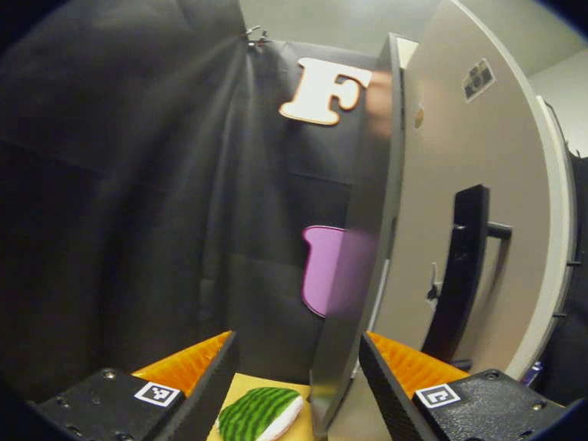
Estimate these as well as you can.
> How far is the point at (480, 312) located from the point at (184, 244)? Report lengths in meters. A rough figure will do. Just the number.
0.54
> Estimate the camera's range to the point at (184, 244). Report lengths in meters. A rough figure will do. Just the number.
0.51
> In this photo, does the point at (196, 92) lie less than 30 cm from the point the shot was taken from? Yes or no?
No.
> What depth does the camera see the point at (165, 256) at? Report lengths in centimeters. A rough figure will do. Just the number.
46
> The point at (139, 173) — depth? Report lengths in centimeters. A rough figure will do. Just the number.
38
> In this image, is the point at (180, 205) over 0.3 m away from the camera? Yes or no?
Yes.
